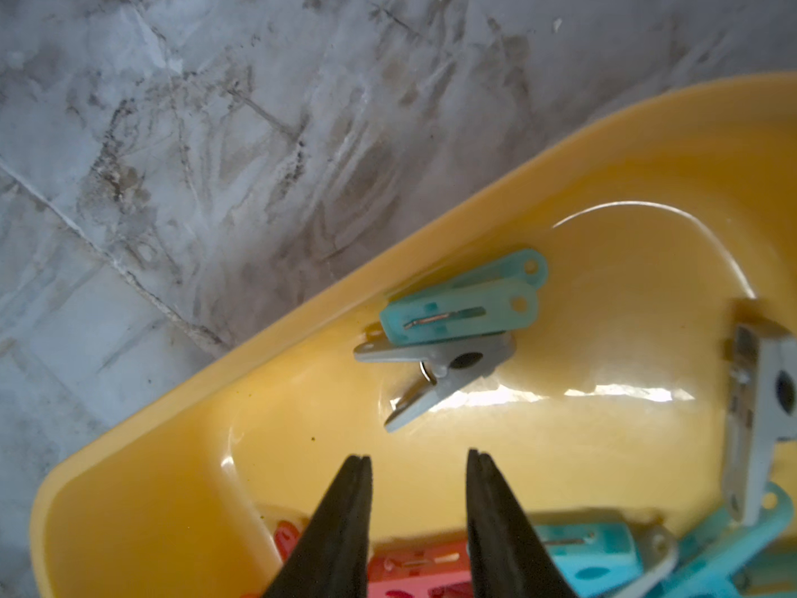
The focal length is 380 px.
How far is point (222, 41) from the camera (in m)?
0.140
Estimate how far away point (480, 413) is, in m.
0.138
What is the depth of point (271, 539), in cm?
17.4
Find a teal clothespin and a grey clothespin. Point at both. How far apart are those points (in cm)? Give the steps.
Teal clothespin: at (485, 301), depth ≈ 10.7 cm
Grey clothespin: at (778, 407), depth ≈ 10.2 cm
Gap in the image plane ≈ 8.3 cm
Depth gap = 10.7 − 10.2 = 0.5 cm
Straight-line distance = √(gap in the image plane² + depth gap²) = √(8.3² + 0.5²) = 8.3 cm
